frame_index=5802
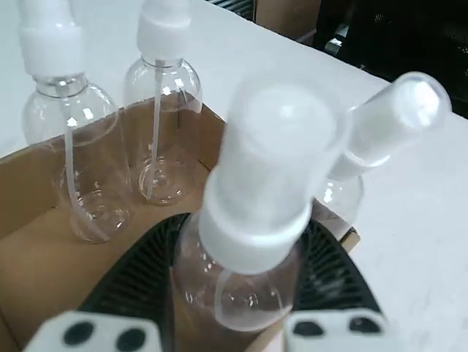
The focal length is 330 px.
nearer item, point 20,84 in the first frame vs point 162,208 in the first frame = Point 162,208 in the first frame.
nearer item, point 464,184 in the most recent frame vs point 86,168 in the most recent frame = Point 86,168 in the most recent frame.
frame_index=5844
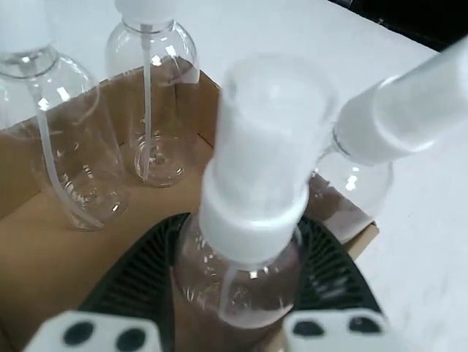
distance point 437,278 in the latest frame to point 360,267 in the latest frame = 5 centimeters.
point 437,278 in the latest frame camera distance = 20 centimeters.
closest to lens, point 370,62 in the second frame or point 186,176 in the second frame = Point 186,176 in the second frame.
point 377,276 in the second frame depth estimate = 19 centimeters.
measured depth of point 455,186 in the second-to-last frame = 28 centimeters.
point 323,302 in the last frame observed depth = 9 centimeters.
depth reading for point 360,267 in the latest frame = 20 centimeters.
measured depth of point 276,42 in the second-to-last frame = 39 centimeters.
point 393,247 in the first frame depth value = 23 centimeters.
